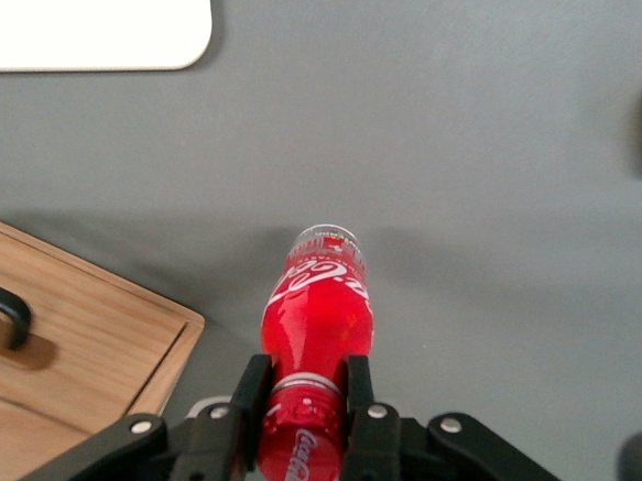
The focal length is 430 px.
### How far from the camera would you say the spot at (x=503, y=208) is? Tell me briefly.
It's roughly 38.0 centimeters from the lens.

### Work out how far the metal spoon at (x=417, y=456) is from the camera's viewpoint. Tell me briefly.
I'd need a view that shows the metal spoon, and this one doesn't.

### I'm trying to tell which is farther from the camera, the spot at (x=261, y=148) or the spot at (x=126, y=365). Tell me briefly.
I'd go with the spot at (x=261, y=148).

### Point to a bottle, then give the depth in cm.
(x=316, y=321), 16.8 centimeters

